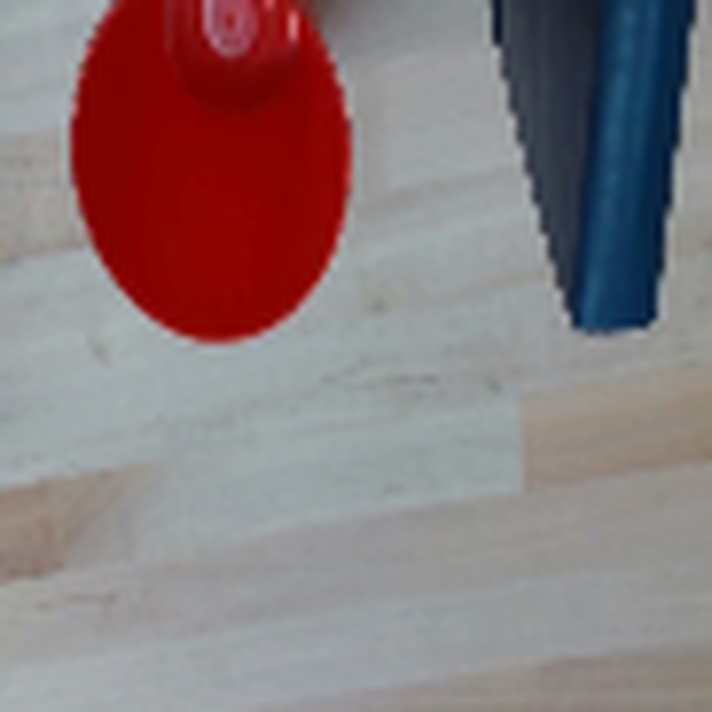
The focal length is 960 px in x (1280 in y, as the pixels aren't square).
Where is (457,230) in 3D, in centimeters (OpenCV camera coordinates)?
(3.5, -3.2, 33.4)

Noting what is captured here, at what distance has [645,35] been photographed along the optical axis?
0.172 m

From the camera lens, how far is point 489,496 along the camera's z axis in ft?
1.232

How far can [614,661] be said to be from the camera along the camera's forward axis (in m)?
0.408

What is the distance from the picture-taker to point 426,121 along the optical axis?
0.319 metres

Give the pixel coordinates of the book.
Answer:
[606,66]

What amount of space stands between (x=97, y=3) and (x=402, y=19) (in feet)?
0.316

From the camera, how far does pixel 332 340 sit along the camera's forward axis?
0.347m

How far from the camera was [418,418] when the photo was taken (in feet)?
1.185

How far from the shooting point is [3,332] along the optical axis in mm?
340

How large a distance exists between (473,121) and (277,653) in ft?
0.601

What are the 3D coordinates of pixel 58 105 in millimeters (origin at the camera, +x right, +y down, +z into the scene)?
(-97, -61, 311)

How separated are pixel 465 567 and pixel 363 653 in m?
0.051

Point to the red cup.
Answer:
(215, 144)

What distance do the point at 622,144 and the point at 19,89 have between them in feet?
0.681

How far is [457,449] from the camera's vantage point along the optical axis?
14.45 inches
